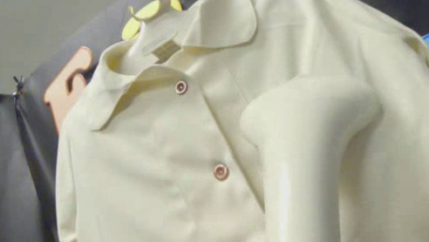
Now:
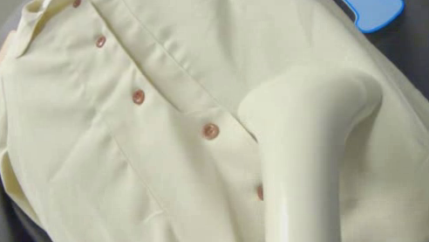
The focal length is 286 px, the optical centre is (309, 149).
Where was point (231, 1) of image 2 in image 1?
[410, 165]
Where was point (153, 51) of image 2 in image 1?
hidden
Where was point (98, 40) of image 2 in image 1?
[219, 165]
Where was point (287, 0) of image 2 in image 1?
out of view
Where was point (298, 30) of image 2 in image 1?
out of view
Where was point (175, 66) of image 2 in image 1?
out of view
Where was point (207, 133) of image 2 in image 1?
out of view
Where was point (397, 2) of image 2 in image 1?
out of view
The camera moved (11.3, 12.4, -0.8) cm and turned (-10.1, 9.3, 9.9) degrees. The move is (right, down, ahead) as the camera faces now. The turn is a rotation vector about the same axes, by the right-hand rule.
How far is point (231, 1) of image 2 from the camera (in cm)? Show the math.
Match in image 1: (410, 165)
Lens distortion: too large to triangulate
Depth by eye ~ 22.6 cm
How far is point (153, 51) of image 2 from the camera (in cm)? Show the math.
Match in image 1: hidden, so can't triangulate
Depth by eye ~ 22.1 cm
